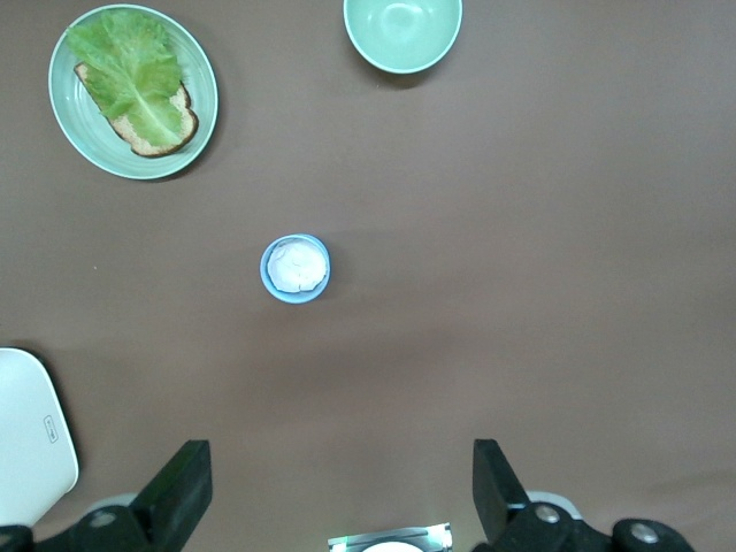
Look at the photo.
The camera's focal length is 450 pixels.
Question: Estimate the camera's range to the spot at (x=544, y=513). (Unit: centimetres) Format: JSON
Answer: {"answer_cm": 10.3}

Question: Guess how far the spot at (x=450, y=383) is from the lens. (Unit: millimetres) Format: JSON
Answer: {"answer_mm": 652}

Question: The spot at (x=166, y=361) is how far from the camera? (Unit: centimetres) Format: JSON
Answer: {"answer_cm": 63.1}

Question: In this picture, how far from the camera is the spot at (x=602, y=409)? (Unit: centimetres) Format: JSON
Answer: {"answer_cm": 67.1}

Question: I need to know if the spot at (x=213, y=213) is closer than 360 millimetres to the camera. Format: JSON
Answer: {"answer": false}

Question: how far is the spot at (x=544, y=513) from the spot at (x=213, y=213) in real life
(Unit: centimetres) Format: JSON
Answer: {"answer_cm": 56.8}

